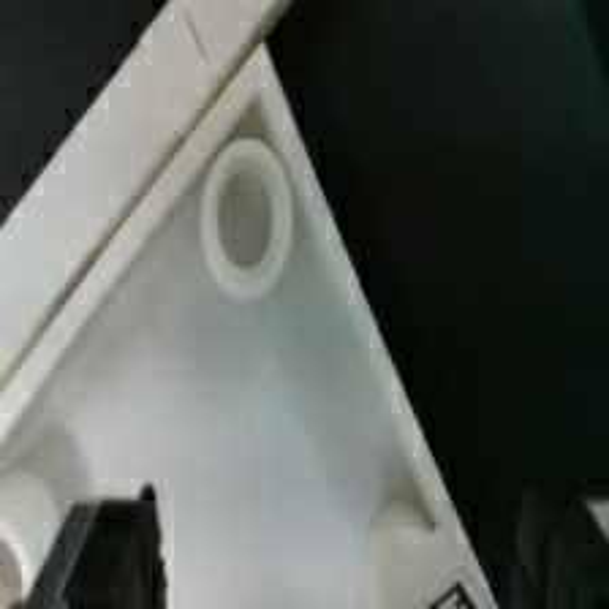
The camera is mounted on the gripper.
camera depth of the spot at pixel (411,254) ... 200 millimeters
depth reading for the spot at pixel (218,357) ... 185 millimeters
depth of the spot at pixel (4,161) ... 166 millimeters
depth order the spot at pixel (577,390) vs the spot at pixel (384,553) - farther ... the spot at pixel (577,390)
